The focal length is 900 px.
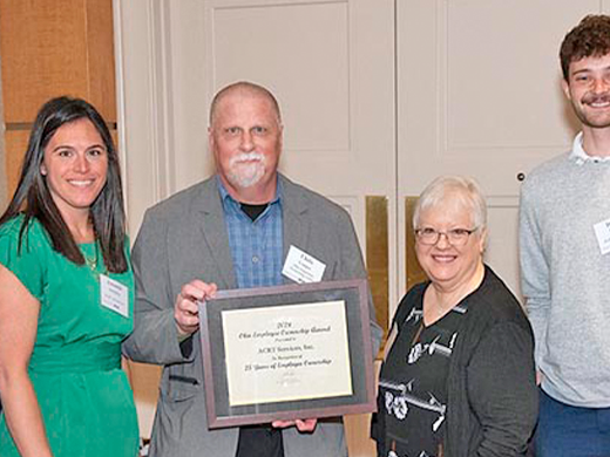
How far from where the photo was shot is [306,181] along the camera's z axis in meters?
4.47

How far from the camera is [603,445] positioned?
2.60 m

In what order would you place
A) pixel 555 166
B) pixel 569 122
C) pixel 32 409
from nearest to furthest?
pixel 32 409
pixel 555 166
pixel 569 122

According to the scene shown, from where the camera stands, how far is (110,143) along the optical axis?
8.08 ft

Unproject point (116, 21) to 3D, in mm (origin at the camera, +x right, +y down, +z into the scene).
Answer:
(-886, -975, 4234)

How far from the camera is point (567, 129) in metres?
4.17

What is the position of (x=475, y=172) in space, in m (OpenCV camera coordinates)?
(0.80, -0.26, 4.29)

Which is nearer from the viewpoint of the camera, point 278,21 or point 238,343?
point 238,343

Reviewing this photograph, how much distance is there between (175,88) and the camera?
4.52 metres

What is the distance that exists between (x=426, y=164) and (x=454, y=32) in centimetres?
63

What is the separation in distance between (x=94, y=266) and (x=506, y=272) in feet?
8.04

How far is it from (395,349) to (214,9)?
2.59 meters

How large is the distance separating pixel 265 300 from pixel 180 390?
0.41 meters

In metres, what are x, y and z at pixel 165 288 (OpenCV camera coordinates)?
(-0.39, 0.17, 2.50)

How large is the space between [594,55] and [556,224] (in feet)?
1.59

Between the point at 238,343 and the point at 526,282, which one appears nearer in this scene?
the point at 238,343

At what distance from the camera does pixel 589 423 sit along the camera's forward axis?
261 cm

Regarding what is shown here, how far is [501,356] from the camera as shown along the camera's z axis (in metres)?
2.20

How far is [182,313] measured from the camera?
2.33 meters

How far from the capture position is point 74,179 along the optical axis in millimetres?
2341

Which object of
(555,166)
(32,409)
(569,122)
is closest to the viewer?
(32,409)

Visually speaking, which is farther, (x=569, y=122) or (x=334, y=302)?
(x=569, y=122)

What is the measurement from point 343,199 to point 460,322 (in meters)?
2.22
